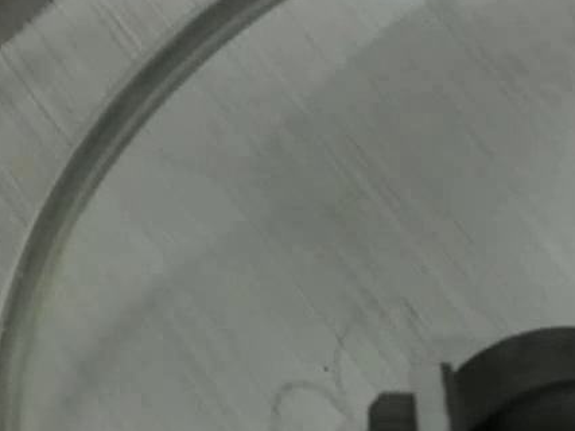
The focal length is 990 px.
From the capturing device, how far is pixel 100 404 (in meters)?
0.297

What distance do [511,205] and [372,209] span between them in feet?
0.141

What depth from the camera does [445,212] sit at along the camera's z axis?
0.997 ft

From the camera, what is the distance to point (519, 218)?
301 millimetres

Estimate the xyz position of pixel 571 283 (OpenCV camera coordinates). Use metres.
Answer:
(0.086, 0.020, 0.292)

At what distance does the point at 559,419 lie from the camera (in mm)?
152

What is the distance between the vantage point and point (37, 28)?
13.81 inches

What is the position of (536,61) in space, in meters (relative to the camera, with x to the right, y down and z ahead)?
(0.079, -0.049, 0.313)

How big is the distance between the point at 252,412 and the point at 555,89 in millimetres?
138

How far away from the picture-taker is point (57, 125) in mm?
339

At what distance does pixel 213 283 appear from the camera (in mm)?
305

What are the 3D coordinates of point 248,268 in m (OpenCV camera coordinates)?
(-0.011, 0.017, 0.305)

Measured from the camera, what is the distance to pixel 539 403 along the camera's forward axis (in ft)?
0.504

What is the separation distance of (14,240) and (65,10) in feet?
0.266

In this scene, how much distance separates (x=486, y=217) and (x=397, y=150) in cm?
3.5

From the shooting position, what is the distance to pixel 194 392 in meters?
0.296
